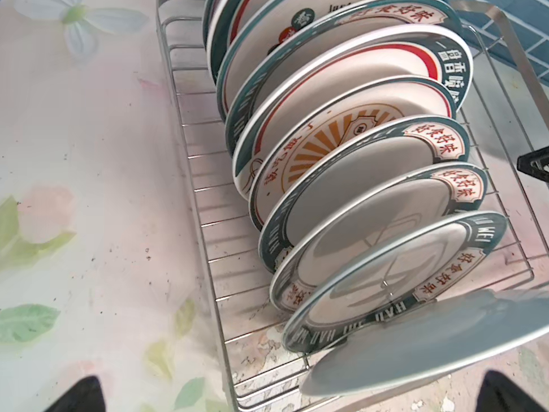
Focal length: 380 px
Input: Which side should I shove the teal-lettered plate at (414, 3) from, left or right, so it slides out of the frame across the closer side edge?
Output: Left.
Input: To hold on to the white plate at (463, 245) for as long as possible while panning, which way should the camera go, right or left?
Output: Right.
